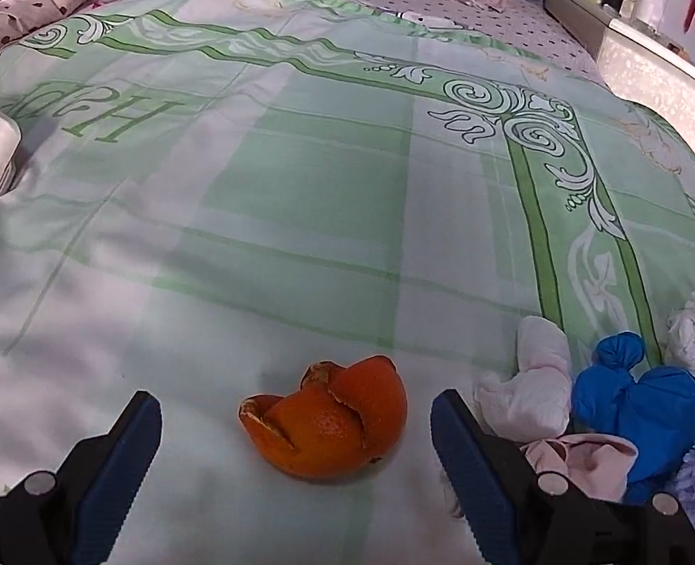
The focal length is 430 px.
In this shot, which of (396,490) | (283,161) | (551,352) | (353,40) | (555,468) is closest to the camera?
(555,468)

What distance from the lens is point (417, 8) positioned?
3.136 feet

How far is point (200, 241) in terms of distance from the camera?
22.9cm

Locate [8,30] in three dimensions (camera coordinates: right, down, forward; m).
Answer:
(-0.595, -0.464, 0.498)

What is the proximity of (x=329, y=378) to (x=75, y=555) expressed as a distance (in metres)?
0.116

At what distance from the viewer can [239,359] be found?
189mm

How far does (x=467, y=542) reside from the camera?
0.495 feet

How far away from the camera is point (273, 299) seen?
0.702 feet

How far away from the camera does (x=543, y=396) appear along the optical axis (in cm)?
15.7

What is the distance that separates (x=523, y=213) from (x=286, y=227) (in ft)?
0.575

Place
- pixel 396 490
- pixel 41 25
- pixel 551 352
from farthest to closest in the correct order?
1. pixel 41 25
2. pixel 551 352
3. pixel 396 490

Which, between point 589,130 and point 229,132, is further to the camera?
point 589,130

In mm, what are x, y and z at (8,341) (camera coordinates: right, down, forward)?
(-160, 29, 158)

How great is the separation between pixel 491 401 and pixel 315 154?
209 mm

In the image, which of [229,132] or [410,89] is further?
[410,89]

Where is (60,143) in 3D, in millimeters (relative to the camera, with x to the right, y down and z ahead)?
(-218, -109, 268)

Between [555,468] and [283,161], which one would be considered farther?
[283,161]

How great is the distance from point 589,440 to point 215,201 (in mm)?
237

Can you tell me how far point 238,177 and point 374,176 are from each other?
9.4 centimetres

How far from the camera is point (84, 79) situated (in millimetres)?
339

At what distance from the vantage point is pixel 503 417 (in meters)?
0.164

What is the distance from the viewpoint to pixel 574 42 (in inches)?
38.31

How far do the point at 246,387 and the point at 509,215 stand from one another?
0.719ft
